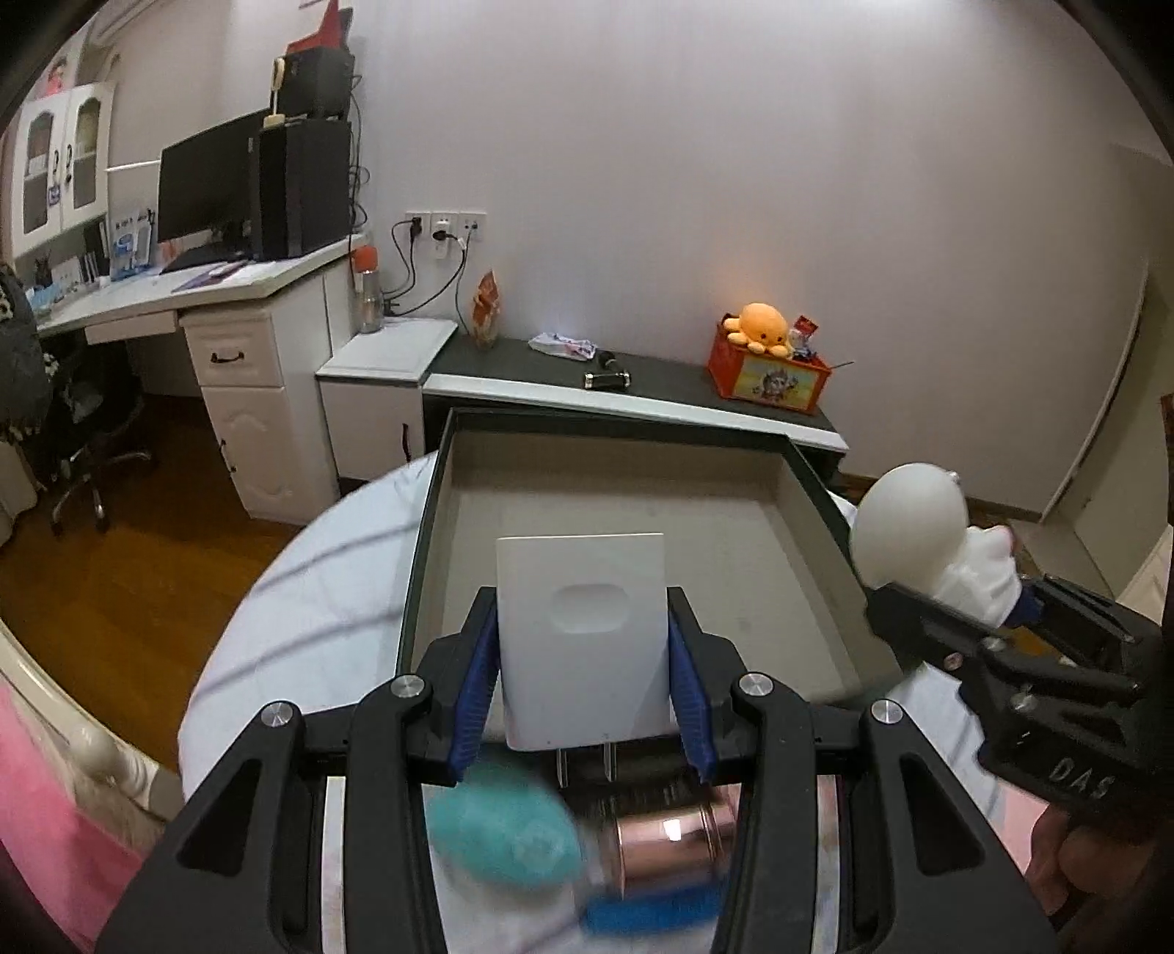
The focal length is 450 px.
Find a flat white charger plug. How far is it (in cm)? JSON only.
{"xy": [584, 632], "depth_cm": 10.4}
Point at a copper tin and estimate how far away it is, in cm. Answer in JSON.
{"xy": [667, 837], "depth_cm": 13.7}
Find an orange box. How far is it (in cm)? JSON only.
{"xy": [770, 375], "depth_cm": 117.8}
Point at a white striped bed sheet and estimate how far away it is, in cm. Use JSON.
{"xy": [309, 588], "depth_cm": 24.5}
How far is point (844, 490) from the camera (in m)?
1.217
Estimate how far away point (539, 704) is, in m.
0.100
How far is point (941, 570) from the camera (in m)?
0.105
